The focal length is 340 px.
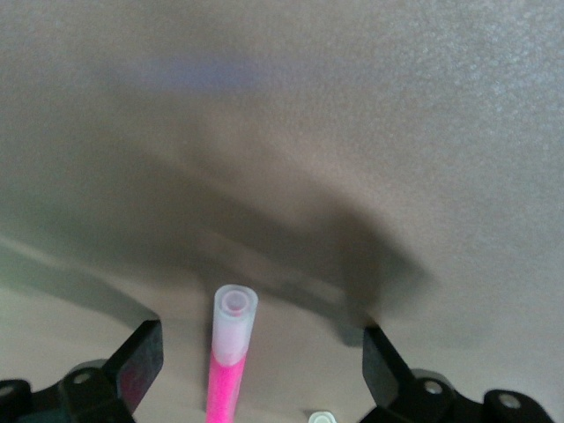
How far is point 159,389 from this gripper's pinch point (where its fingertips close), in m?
0.072

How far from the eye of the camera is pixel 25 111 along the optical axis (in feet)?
0.280

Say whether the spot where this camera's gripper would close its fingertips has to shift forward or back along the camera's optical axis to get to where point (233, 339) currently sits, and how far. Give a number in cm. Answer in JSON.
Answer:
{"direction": "back", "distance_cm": 3.4}

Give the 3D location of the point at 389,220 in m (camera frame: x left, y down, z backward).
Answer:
(-0.031, 0.002, -0.099)

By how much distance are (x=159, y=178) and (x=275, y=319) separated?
0.072 m

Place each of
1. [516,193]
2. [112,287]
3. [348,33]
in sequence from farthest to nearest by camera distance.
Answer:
[112,287] → [516,193] → [348,33]

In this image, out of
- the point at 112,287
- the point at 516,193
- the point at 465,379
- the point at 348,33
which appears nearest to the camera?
the point at 348,33

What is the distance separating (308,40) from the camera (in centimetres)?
7.0

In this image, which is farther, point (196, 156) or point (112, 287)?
point (112, 287)

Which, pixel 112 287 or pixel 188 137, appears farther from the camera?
pixel 112 287

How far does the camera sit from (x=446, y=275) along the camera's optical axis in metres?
0.112

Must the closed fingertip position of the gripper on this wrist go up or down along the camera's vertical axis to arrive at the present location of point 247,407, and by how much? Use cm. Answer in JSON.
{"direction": "down", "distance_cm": 4.7}

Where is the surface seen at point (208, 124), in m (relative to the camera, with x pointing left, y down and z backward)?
(0.019, -0.022, -0.084)

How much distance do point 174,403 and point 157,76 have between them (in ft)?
0.619

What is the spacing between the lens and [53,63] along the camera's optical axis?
0.077m

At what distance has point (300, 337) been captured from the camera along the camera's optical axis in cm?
14.2

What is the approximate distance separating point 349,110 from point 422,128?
1.8cm

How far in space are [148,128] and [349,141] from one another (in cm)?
5.0

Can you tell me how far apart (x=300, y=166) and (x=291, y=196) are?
0.40 inches

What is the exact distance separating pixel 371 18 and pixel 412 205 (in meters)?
0.050

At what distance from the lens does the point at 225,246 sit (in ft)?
0.365

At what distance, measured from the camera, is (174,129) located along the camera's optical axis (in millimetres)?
86

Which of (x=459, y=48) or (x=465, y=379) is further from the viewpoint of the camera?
(x=465, y=379)

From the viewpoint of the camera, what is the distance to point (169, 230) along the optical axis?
0.356 feet

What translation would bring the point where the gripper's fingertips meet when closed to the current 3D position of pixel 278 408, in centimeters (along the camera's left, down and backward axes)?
(-0.7, 4.6, -2.7)

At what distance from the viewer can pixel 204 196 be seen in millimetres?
99

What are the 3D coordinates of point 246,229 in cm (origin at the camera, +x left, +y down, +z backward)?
(1.2, 0.4, -10.6)
